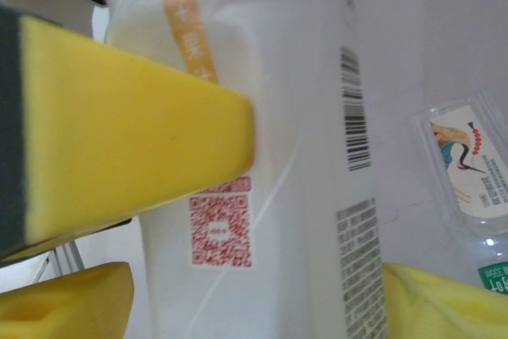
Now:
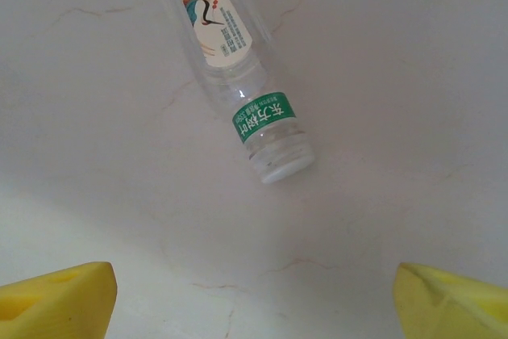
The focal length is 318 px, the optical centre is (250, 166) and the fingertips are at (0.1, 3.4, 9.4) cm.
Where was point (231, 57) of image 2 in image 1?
[493, 210]
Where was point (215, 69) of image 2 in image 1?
[470, 217]
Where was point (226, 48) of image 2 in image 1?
[486, 198]
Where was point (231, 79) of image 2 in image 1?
[488, 232]
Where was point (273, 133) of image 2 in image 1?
out of view
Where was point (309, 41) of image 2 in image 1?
out of view
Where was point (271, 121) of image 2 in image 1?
out of view
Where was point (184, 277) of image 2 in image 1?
out of view
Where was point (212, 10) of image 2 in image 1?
[472, 155]
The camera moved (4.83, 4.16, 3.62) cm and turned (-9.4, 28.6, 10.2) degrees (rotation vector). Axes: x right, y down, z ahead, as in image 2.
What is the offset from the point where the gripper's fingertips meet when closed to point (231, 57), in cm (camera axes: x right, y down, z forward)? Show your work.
Same point in image 1: (493, 210)
Lens distortion: small
Without the rotation = (493, 210) rotated by (9.4, -28.6, -10.2) degrees = (298, 131)
Parallax in y = 131 − 57 = 74 px
Pixels from centre = 131 − 166 = -35 px
Depth = (focal length × move down − pixels from centre × move ahead) ÷ parallax = (318 × 4.16 − (-35) × 3.62) ÷ 74 = (1322.88 − (-126.7)) ÷ 74 = 1449.58 ÷ 74 = 19.6 cm
Right of the camera = (x − centre x) × depth ÷ focal length = (231 − 250) × 19.6 ÷ 318 = -1.2 cm
Down from the camera = (y − centre y) × depth ÷ focal length = (57 − 166) × 19.6 ÷ 318 = -6.7 cm
Offset = (right, down, depth) − fingertips = (-1.2, -6.7, 19.6) − (0.1, 3.4, 9.4) = (-1.3, -10.1, 10.2) cm
Would the fingertips close on that exact spot? no
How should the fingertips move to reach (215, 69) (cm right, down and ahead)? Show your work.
Same point in image 1: (470, 217)
Lens distortion: small
Without the rotation = (470, 217) rotated by (9.4, -28.6, -10.2) degrees = (284, 140)
Parallax in y = 140 − 69 = 71 px
Pixels from centre = 140 − 166 = -26 px
Depth = (focal length × move down − pixels from centre × move ahead) ÷ parallax = (318 × 4.16 − (-26) × 3.62) ÷ 71 = (1322.88 − (-94.12)) ÷ 71 = 1417 ÷ 71 = 20.0 cm
Right of the camera = (x − centre x) × depth ÷ focal length = (215 − 250) × 20.0 ÷ 318 = -2.2 cm
Down from the camera = (y − centre y) × depth ÷ focal length = (69 − 166) × 20.0 ÷ 318 = -6.1 cm
Offset = (right, down, depth) − fingertips = (-2.2, -6.1, 20.0) − (0.1, 3.4, 9.4) = (-2.3, -9.5, 10.6) cm
Would the fingertips close on that exact spot? no
